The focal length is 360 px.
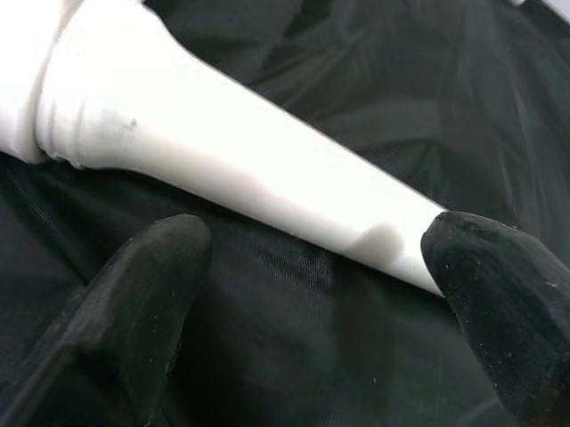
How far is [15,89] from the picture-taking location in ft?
0.26

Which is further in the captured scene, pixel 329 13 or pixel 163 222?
pixel 329 13

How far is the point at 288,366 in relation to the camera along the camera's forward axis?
11.7 centimetres

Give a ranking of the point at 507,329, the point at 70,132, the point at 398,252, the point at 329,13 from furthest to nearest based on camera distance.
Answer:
the point at 329,13 → the point at 398,252 → the point at 70,132 → the point at 507,329

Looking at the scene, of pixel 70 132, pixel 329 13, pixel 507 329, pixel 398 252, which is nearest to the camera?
pixel 507 329

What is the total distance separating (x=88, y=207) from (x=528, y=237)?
110 mm

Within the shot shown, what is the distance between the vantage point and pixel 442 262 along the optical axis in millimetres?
88

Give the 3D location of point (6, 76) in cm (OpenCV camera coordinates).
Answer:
(-6.2, -3.0, 7.9)

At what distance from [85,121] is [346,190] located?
7.9 centimetres

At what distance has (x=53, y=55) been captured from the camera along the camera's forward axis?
8.4 cm

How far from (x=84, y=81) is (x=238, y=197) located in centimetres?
5.1

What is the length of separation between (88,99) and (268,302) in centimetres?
7.9

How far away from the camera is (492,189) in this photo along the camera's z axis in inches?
8.34

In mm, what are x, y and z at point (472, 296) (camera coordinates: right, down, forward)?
(39, 18, 76)

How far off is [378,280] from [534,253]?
8.3cm

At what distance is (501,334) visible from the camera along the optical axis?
67mm

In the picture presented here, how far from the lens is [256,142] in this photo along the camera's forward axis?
0.11 meters

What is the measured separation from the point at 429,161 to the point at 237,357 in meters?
0.14

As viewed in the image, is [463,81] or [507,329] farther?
[463,81]

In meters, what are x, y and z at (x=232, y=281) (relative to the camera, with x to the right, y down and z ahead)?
(-0.019, 0.023, 0.118)

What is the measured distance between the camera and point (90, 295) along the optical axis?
62 mm

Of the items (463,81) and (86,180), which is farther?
(463,81)

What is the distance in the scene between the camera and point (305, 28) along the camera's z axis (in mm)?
184
